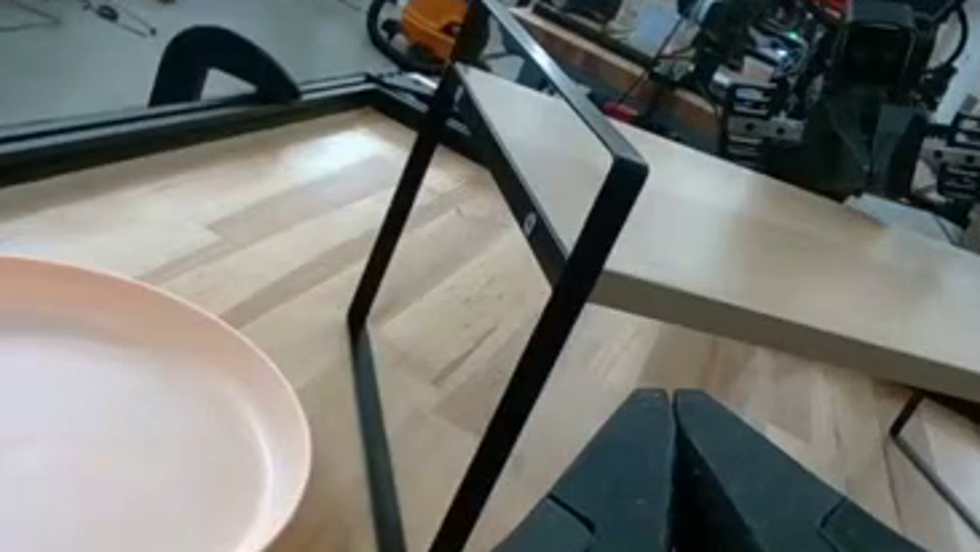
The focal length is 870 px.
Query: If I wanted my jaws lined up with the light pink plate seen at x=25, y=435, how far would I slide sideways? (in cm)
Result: For the light pink plate seen at x=25, y=435: 21.2 cm to the left.
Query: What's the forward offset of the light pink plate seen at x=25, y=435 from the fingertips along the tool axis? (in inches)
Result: 6.5 in ahead.
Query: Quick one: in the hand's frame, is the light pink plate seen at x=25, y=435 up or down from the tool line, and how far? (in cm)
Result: For the arm to point straight at the light pink plate seen at x=25, y=435, its up/down shift in the end effector's frame is 9.9 cm down.
